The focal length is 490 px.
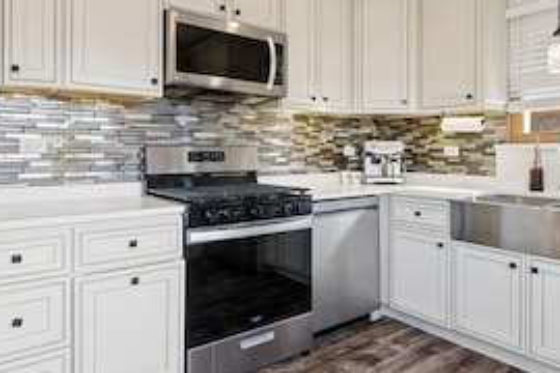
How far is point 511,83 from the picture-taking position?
326cm

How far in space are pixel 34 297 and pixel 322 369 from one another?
4.88 feet

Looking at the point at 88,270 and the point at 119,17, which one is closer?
the point at 88,270

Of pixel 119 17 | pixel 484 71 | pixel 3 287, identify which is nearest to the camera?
pixel 3 287

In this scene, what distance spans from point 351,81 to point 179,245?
75.9 inches

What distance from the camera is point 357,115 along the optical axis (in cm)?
382

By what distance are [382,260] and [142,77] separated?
1.94m

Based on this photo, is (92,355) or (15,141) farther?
(15,141)

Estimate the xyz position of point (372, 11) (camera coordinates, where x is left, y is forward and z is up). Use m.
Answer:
(-0.69, 3.56, 1.31)

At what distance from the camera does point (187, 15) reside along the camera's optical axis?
8.71 ft

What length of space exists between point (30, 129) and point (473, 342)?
273 cm

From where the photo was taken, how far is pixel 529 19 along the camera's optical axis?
3.17 metres

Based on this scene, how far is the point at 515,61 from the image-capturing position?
10.6 feet

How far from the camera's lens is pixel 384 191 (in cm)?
327

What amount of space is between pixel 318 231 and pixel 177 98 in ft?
3.87

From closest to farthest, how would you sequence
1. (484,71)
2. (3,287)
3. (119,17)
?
(3,287) → (119,17) → (484,71)

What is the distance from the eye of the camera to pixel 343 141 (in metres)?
4.00

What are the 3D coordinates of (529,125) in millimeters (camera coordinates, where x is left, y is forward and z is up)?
(-1675, 3231, 418)

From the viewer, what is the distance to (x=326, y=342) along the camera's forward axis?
3029 mm

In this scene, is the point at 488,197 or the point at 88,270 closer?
the point at 88,270

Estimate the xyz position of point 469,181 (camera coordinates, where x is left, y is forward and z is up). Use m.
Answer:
(-1.36, 3.49, 0.05)

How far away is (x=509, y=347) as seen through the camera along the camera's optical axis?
2658 millimetres

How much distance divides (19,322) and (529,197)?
274cm
